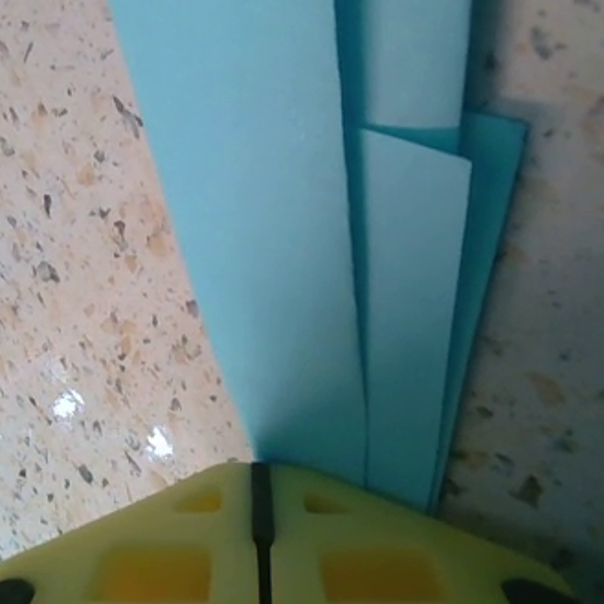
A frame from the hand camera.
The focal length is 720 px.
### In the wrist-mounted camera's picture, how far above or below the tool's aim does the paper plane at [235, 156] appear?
44 mm up

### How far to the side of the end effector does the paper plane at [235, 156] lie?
4 mm to the left

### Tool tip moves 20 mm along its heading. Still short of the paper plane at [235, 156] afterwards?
nope

